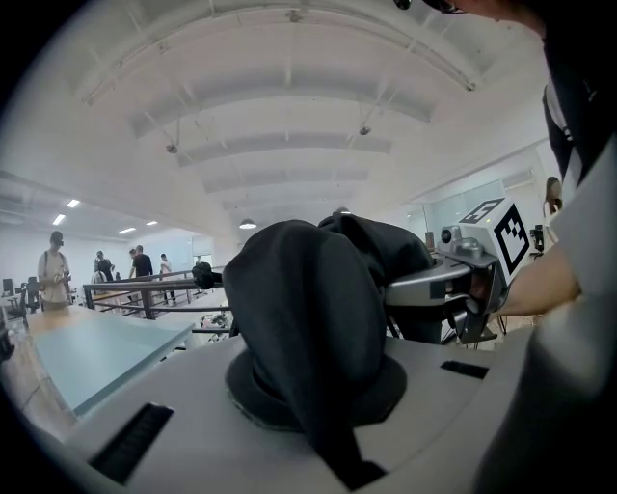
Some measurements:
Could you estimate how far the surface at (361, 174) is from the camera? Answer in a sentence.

The surface at (361, 174) has a depth from the camera of 4.19 m.

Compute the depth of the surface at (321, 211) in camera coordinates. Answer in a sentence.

The estimated depth of the surface at (321, 211) from the camera is 5.88 m.

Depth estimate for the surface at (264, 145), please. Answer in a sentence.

The scene depth at the surface at (264, 145) is 2.90 m.

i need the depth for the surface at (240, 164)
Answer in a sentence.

The surface at (240, 164) is at a depth of 3.32 m.

